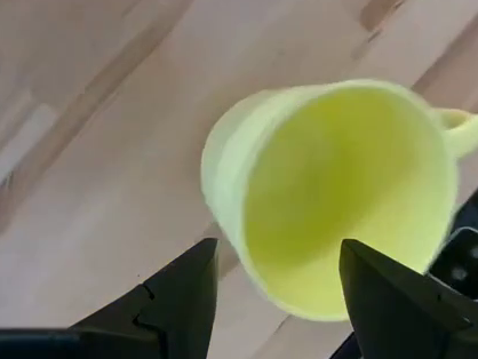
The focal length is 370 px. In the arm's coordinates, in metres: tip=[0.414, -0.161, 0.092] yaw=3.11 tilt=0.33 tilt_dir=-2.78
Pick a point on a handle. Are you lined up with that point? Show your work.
Handle: pixel (463, 134)
Going straight down, the gripper lands at: (212, 186)
Offset right in the picture ≈ 0.090 m
Offset up in the picture ≈ 0.033 m
Picture right, in the arm's axes = (cos(yaw), sin(yaw)) = (cos(3.11), sin(3.11)) = (-1.000, 0.032)
Picture up, in the arm's axes = (-sin(yaw), cos(yaw)) = (-0.032, -1.000)
Move = offset right × picture right + offset up × picture up = 0.090 × (-1.000, 0.032) + 0.033 × (-0.032, -1.000) = (-0.091, -0.030) m
Goal = tip + move = (0.414, -0.161) + (-0.091, -0.030) = (0.323, -0.191) m
Length of the move = √((-0.091)² + (-0.030)²) = 0.096 m
Lined up (within 0.02 m)? 0.096 ≥ 0.02, so no
